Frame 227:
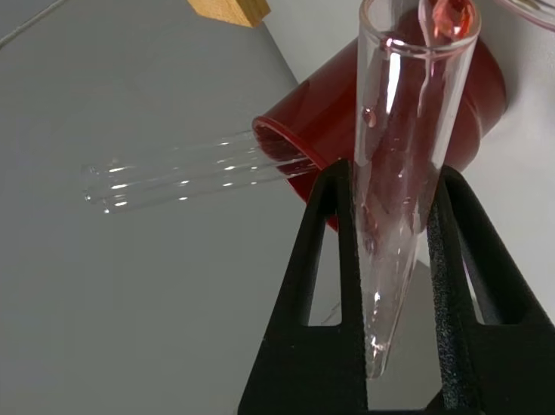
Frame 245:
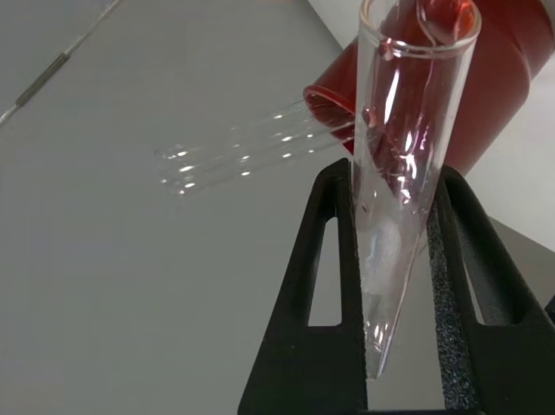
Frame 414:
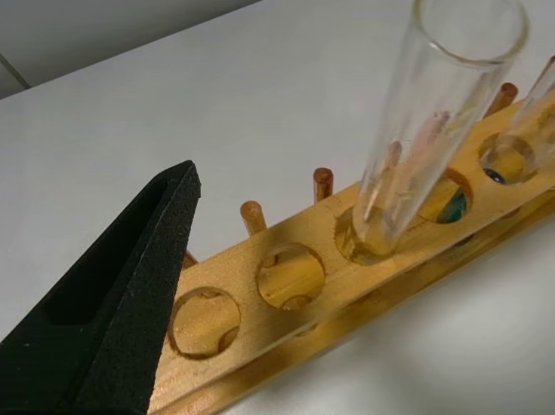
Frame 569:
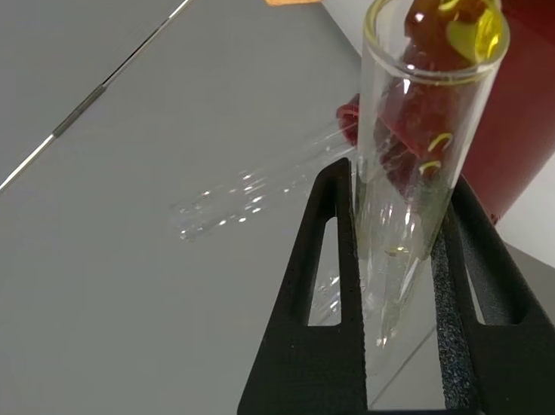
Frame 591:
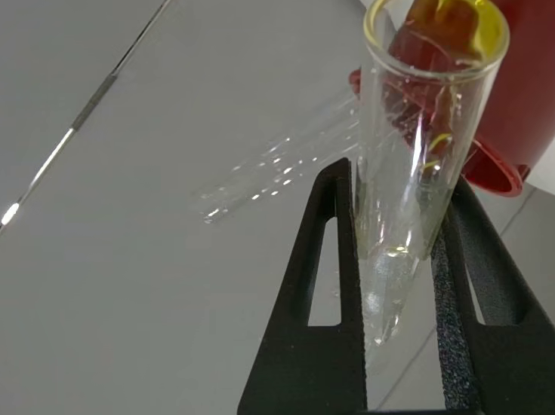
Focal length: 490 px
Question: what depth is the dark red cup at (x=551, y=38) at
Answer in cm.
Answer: 15.3 cm

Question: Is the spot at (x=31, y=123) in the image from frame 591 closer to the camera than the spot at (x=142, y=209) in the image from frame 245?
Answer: Yes

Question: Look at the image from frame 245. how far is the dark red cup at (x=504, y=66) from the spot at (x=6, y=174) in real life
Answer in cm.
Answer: 32.3 cm

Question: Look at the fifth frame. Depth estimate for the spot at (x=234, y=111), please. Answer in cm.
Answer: 37.4 cm

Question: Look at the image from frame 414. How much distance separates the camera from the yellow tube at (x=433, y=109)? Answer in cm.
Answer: 8.1 cm

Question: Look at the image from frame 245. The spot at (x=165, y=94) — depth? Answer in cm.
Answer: 37.8 cm

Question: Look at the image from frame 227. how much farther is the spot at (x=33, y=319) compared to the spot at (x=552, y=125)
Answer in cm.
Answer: 20.8 cm

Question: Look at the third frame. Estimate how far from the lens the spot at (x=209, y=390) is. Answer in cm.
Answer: 22.1 cm

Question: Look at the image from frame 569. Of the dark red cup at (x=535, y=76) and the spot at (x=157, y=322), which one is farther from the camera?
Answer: The spot at (x=157, y=322)

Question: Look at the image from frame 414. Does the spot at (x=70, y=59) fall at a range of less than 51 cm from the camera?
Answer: Yes

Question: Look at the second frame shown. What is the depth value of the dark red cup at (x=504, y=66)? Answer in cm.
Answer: 18.6 cm

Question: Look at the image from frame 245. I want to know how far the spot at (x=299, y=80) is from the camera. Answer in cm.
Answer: 42.0 cm

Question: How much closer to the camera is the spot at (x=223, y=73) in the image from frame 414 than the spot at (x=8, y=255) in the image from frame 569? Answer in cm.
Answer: 4.8 cm

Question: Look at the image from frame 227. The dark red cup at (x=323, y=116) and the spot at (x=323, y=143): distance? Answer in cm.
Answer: 1.3 cm

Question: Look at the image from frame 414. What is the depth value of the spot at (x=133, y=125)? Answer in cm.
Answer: 29.9 cm

